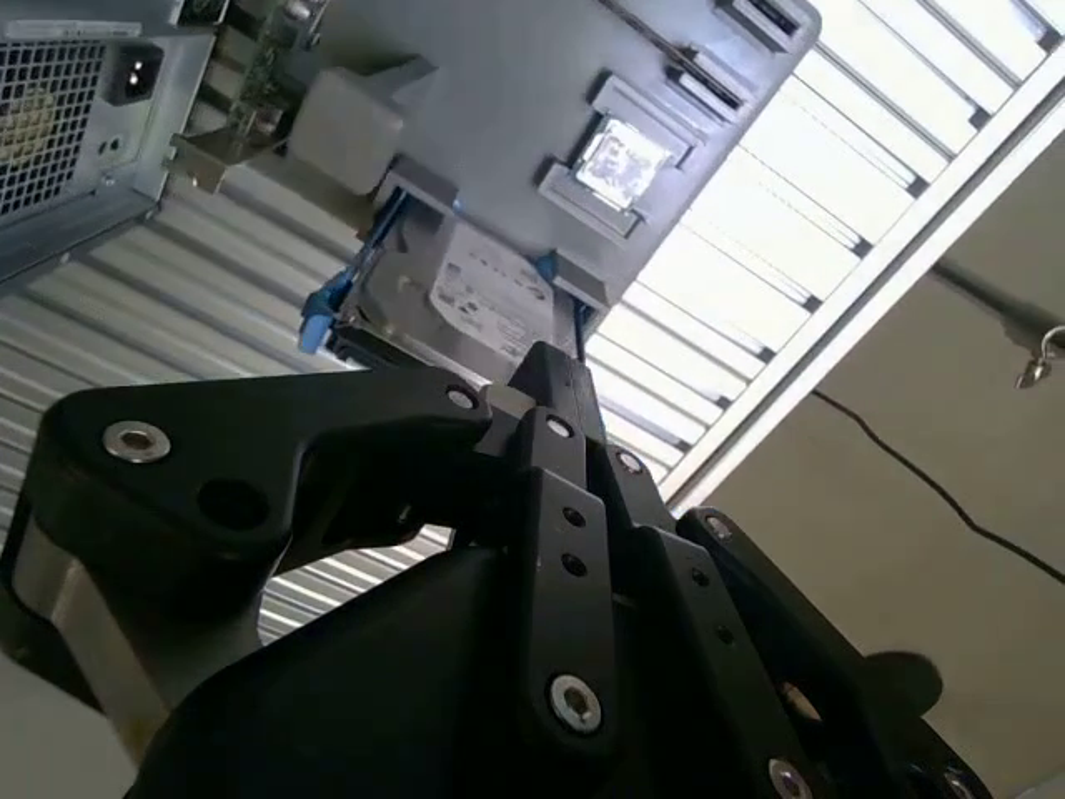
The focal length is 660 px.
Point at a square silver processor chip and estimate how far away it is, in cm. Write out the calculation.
Position in the image: (619, 165)
Opposite edges: (589, 143), (649, 185)
Apparent size = sqrt((649 - 589)^2 + (185 - 143)^2) = 73 px
True size ≈ 3.6 cm
Depth = focal length * true size / apparent size = 660 * 3.6 / 73 = 32.5 cm
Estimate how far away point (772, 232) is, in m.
0.359
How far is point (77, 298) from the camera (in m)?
0.379
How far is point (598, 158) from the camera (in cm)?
32.1
